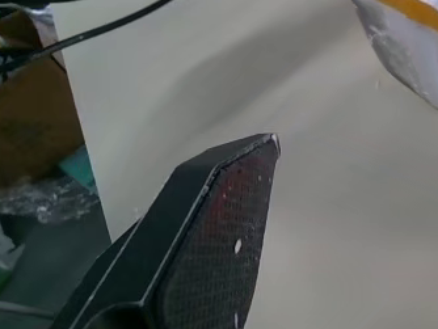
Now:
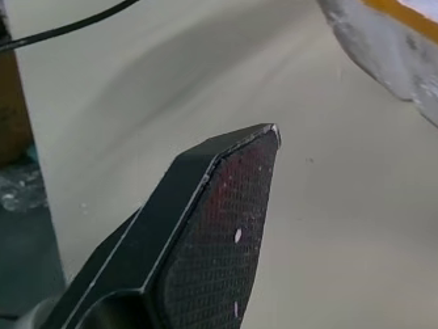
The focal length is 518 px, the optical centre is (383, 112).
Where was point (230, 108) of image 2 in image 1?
[271, 119]
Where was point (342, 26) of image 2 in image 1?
[382, 39]
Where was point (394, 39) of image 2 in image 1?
[435, 51]
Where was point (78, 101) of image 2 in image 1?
[124, 114]
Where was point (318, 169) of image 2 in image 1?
[358, 177]
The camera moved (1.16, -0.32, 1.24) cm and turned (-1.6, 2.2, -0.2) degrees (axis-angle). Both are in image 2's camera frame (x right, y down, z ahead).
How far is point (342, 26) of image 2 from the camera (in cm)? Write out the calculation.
In image 1: (382, 39)
Lens distortion: small
Corrected for the turn = (382, 39) rotated by (1.6, -2.2, 0.2) degrees = (362, 24)
Disparity in x = 362 − 342 = 20 px
Pixels from centre = 362 − 383 = -21 px
Depth = (focal length × move right − pixels from centre × move ahead) ÷ disparity = (518 × 1.16 − (-21) × 1.24) ÷ 20 = (600.88 − (-26.04)) ÷ 20 = 626.92 ÷ 20 = 31.3 cm
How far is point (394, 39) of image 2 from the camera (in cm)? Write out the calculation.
In image 1: (435, 51)
Lens distortion: small
Corrected for the turn = (435, 51) rotated by (1.6, -2.2, 0.2) degrees = (415, 37)
Disparity in x = 415 − 394 = 21 px
Pixels from centre = 415 − 383 = 32 px
Depth = (focal length × move right − pixels from centre × move ahead) ÷ disparity = (518 × 1.16 − 32 × 1.24) ÷ 21 = (600.88 − 39.68) ÷ 21 = 561.2 ÷ 21 = 26.7 cm
